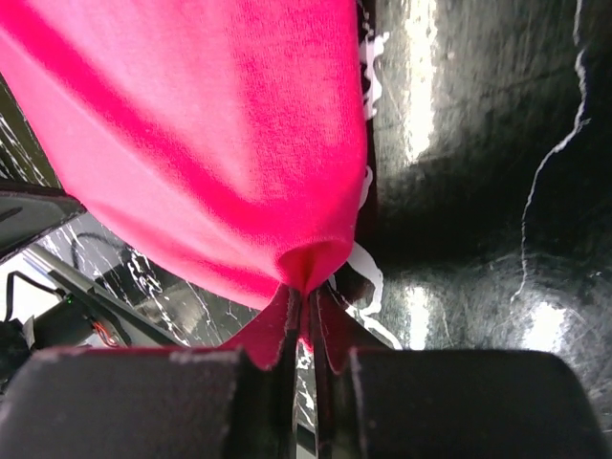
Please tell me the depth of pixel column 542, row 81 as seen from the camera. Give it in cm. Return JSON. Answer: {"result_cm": 7.2}
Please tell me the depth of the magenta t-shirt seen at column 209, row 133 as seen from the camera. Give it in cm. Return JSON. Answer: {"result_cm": 12.7}
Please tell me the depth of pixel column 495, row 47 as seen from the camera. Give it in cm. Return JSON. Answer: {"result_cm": 7.4}
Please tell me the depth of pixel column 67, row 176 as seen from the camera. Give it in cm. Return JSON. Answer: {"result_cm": 23.0}
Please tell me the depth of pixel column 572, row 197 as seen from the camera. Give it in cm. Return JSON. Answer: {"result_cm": 8.0}
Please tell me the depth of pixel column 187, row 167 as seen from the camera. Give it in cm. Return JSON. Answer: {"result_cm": 14.2}
